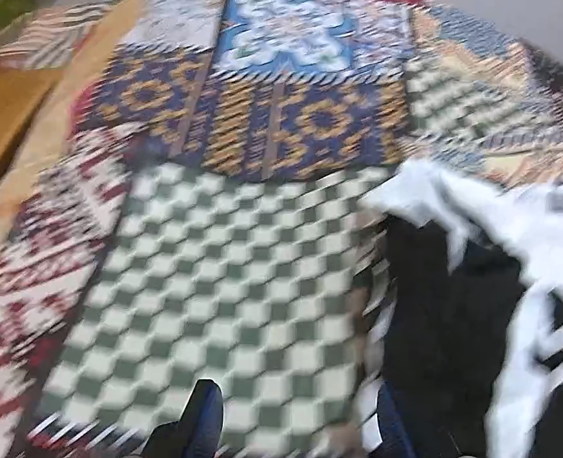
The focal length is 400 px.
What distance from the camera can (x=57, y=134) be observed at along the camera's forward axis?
0.945 feet

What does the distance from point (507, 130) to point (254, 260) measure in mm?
263

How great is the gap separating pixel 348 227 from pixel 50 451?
200mm

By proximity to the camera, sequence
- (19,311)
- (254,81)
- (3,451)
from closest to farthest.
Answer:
(3,451) < (19,311) < (254,81)

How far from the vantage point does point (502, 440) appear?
0.118 metres

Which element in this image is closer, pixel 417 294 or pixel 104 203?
pixel 417 294

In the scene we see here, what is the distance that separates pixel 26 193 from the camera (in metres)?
0.234

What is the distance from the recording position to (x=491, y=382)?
0.442 ft

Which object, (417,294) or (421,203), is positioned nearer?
(417,294)

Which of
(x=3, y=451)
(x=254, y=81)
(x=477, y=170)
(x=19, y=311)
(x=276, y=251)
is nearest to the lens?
(x=3, y=451)

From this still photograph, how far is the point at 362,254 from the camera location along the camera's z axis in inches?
8.66

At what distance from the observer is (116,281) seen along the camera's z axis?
21.5 centimetres

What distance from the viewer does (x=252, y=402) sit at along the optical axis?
0.551ft

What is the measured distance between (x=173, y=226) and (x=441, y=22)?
1.418 feet

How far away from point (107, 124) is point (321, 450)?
0.269 meters

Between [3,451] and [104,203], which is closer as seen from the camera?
[3,451]

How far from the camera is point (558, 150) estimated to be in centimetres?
28.1

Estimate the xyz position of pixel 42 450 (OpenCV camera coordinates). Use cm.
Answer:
(-10.2, 8.7, 12.5)

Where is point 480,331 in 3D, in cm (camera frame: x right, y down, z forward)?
(8.4, 4.1, 14.8)

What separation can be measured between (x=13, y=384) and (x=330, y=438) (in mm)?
150

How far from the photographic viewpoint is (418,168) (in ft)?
0.745

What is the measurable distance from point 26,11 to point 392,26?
1.270m

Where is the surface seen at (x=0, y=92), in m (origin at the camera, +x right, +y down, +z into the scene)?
(-0.349, -0.187, 0.385)
